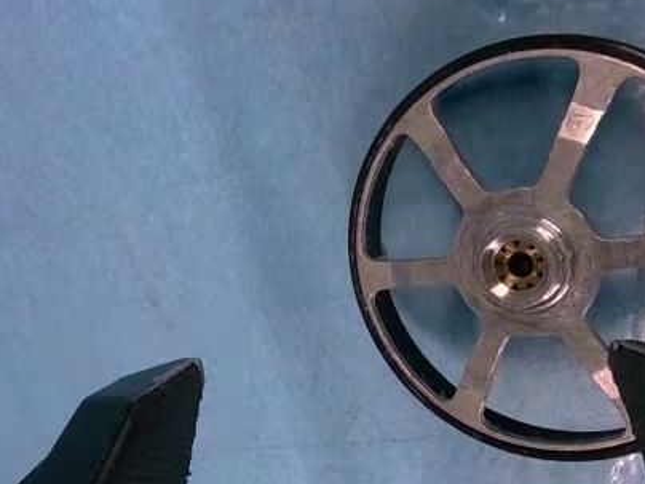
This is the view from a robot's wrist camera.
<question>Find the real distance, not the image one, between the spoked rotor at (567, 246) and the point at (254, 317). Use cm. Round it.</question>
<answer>Roughly 10 centimeters</answer>
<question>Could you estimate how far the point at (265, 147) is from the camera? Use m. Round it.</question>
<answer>Roughly 0.17 meters</answer>
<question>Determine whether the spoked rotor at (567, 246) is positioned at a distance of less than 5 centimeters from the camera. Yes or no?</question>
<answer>No</answer>
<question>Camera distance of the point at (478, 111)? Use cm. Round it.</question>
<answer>Roughly 15 centimeters</answer>
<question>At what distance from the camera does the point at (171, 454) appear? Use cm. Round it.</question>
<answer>Roughly 9 centimeters</answer>
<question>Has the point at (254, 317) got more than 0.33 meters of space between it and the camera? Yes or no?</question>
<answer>No</answer>
